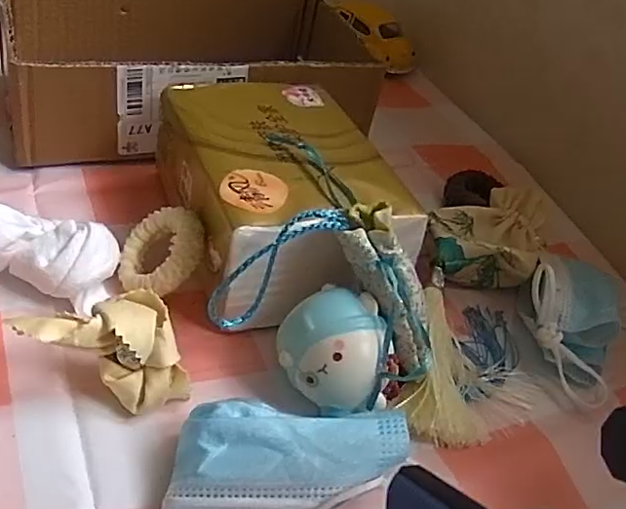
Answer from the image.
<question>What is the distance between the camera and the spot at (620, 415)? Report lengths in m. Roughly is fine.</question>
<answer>approximately 0.17 meters</answer>
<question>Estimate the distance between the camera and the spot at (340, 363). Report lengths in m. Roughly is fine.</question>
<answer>approximately 0.28 meters</answer>
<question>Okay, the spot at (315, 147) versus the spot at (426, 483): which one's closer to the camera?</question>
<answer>the spot at (426, 483)</answer>
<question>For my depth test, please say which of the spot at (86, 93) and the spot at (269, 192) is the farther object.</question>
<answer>the spot at (86, 93)</answer>
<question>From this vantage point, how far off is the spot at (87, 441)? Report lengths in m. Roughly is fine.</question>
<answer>approximately 0.27 meters</answer>
